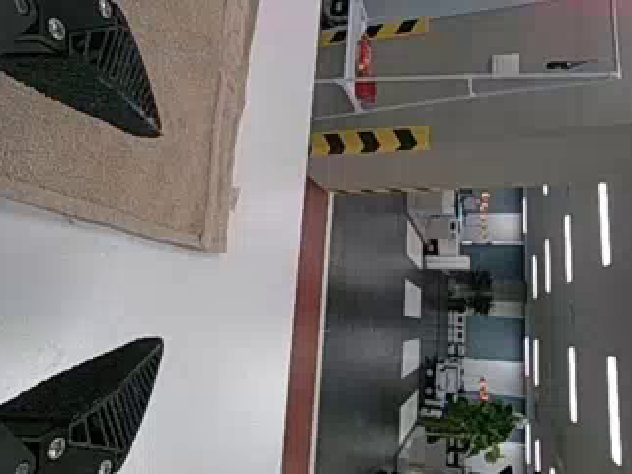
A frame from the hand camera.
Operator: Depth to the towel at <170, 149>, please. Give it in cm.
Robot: 32.5 cm from the camera.
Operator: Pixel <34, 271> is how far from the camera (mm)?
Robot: 235 mm from the camera.
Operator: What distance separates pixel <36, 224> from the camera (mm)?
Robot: Pixel <36, 224> sits about 235 mm away.
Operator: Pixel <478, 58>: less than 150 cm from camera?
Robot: no
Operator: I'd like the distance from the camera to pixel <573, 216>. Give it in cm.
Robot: About 749.4 cm from the camera.
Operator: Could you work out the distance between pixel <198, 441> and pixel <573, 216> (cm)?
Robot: Roughly 855.8 cm in a straight line.
